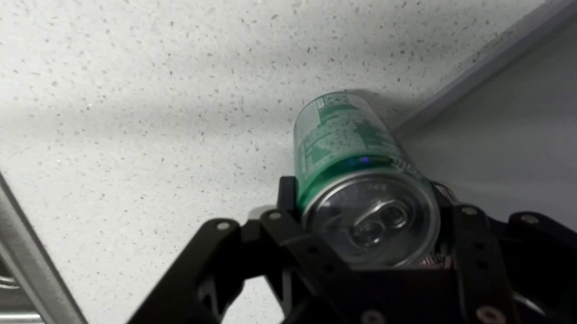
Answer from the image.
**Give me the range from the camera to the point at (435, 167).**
9.8 in

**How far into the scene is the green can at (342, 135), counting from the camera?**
6.0 in

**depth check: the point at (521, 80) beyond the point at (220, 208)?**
no

